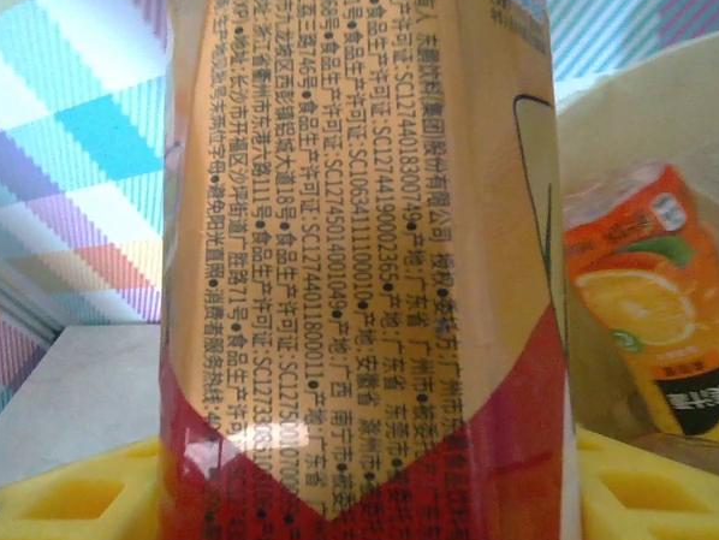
Between the orange-labelled bottle at (647, 331) and the point at (180, 290), the one that lies farther from the camera is the orange-labelled bottle at (647, 331).
The point at (572, 131) appears at a camera distance of 9.1 inches.
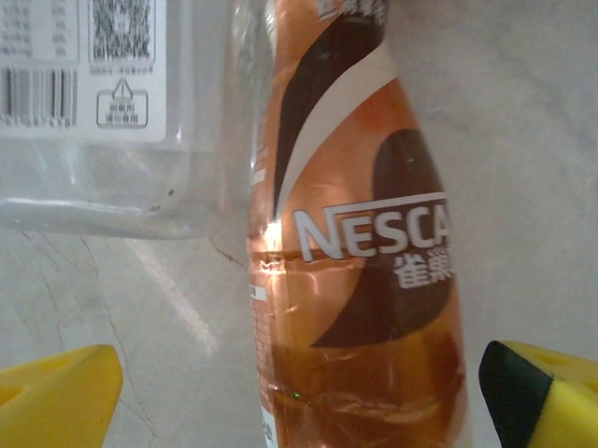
Between the point at (452, 226) and the brown-orange Nescafe bottle at (355, 281), the one that lies farther from the camera is the point at (452, 226).
The point at (291, 106) appears at a camera distance of 3.5 inches.
